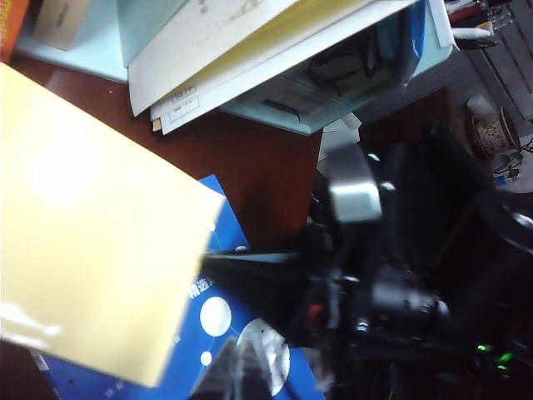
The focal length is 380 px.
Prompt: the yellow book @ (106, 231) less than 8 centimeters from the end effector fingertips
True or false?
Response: false

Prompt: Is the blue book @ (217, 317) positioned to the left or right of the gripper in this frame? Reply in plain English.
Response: To center on the blue book @ (217, 317), the arm must translate left.

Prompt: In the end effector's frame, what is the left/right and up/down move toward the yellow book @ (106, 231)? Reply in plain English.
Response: The in-plane displacement from the gripper axis to the yellow book @ (106, 231) amounts to 9.3 centimeters left and 4.8 centimeters down.

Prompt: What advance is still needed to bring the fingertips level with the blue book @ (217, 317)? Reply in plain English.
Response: In the gripper's forward direction, the gap from the tips to the blue book @ (217, 317) measures 13.9 centimeters.

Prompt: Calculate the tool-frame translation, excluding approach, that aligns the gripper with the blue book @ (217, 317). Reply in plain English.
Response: To center the blue book @ (217, 317) on the tool axis, the gripper moves 3.3 centimeters left and 13.2 centimeters down.

